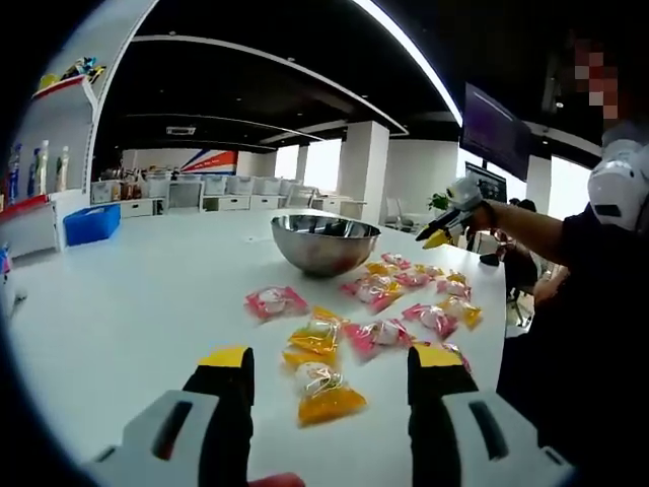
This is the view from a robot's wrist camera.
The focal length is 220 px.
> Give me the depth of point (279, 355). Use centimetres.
Approx. 18.3 centimetres
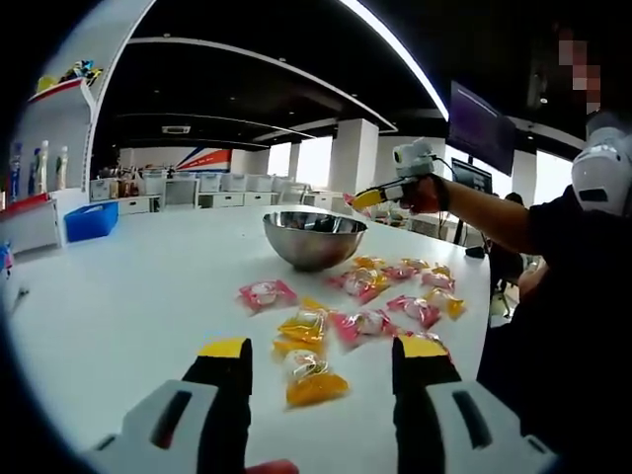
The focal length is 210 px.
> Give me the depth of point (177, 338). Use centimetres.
Approx. 16.3 centimetres
